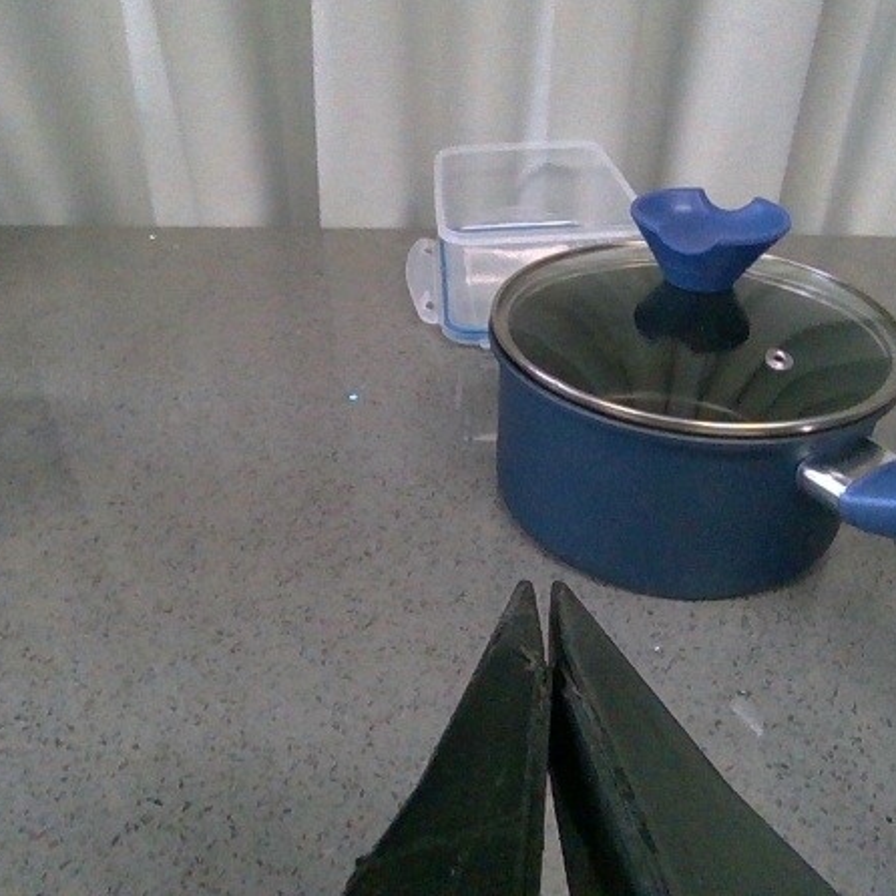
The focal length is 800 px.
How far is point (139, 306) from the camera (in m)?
0.568
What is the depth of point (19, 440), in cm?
42.5
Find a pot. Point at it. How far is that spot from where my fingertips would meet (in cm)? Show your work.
Where the fingertips would meet: pixel (517, 603), depth ≈ 10.0 cm
Pot: pixel (639, 483), depth ≈ 29.5 cm
Ahead = object depth - fingertip depth = 29.5 - 10.0 = 19.5 cm
Right of the fingertips ≈ 6.0 cm
Down from the fingertips ≈ 0.0 cm
Distance = sqrt(ahead^2 + right^2 + down^2) = sqrt(19.5^2 + 6.0^2 + 0.0^2) = 20.4 cm
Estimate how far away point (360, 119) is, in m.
0.649
